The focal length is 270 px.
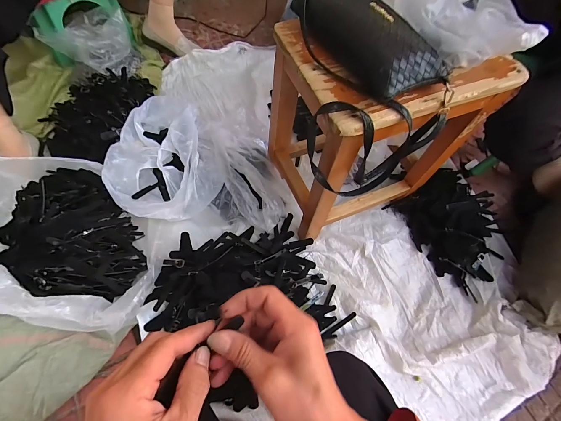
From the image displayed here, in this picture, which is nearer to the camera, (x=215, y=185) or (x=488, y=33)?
(x=488, y=33)

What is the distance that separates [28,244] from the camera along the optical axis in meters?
0.538

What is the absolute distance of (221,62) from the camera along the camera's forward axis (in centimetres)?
91.6

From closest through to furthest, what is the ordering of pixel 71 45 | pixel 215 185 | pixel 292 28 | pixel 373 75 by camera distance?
pixel 373 75 < pixel 292 28 < pixel 215 185 < pixel 71 45

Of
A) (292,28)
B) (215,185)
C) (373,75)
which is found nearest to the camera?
(373,75)

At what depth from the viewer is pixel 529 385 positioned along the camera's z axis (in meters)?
0.559

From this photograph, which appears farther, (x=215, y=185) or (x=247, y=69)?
(x=247, y=69)

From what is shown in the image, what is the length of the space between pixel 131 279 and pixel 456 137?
70.6 cm

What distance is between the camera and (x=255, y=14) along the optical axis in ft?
3.527

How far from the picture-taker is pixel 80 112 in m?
0.706

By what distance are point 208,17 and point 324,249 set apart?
1.051 meters

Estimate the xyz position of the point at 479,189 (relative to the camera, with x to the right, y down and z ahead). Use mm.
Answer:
(580, -61, 802)

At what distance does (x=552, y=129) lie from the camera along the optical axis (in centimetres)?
52.1

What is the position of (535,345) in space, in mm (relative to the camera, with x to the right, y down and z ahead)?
(538, 285, 581)

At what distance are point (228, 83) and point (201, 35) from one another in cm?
31.1

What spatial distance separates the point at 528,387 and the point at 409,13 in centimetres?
73.3

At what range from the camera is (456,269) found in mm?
652

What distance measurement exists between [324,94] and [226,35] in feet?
3.025

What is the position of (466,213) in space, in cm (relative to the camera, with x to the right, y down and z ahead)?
(45.4, 0.7, 67.2)

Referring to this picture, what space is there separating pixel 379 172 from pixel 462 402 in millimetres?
463

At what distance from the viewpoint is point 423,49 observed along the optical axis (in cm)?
33.1

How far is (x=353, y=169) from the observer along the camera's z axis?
27.19 inches

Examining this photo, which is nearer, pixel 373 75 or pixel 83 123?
pixel 373 75
